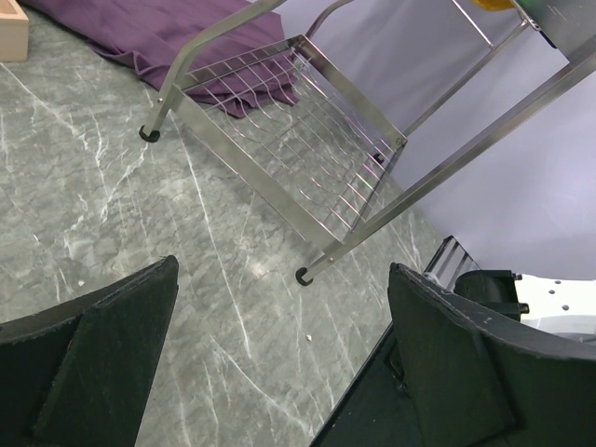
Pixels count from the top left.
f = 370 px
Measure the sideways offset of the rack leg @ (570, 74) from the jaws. 18.7 centimeters right.
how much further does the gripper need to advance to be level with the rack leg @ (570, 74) 15.2 centimeters.
